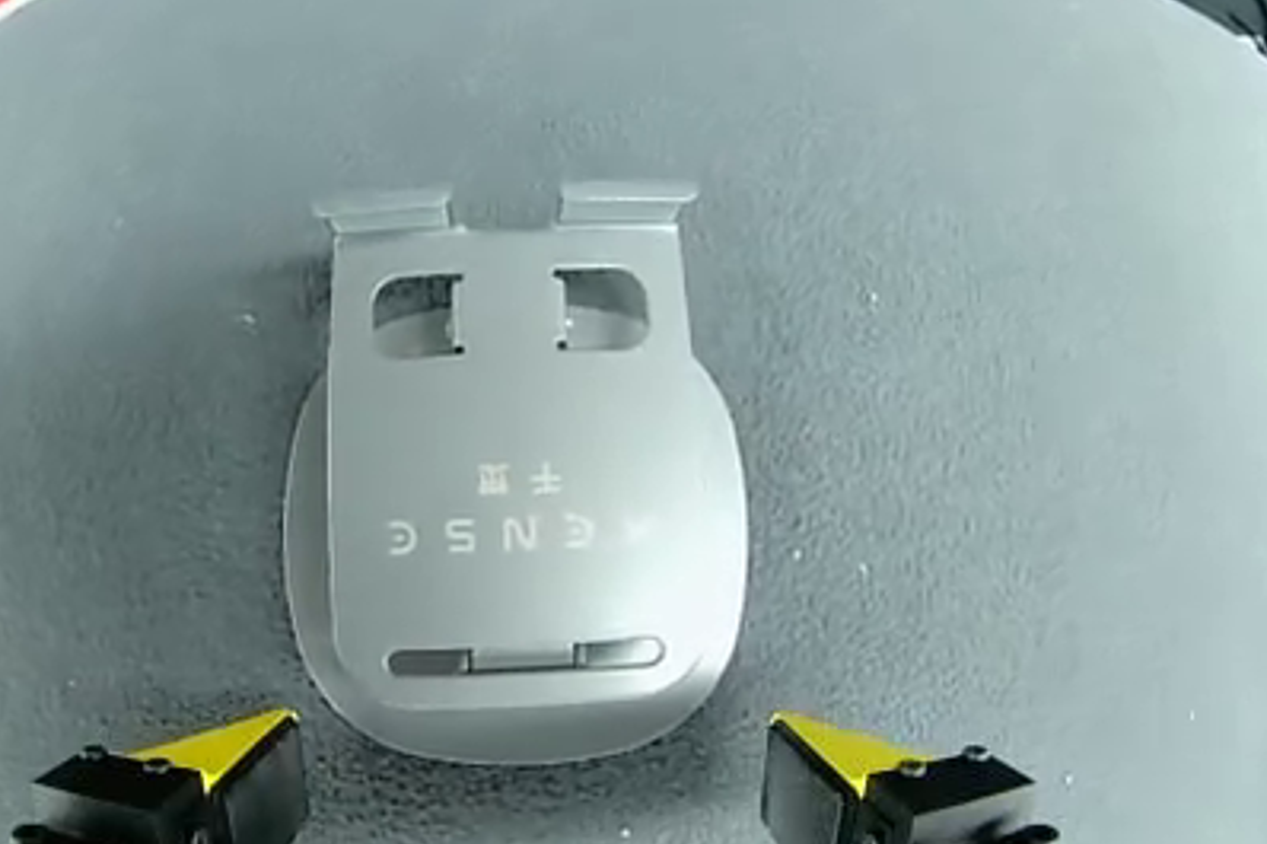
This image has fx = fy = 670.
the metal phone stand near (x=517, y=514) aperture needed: 8.4 cm
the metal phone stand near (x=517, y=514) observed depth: 10.1 cm
